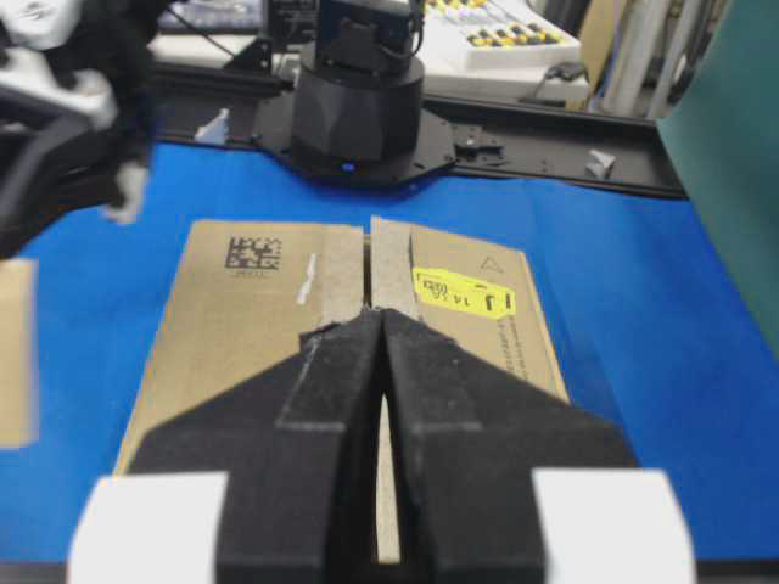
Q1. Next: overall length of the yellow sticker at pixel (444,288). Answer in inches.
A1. about 2.4 in

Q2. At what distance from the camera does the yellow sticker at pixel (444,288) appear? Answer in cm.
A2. about 44.8 cm

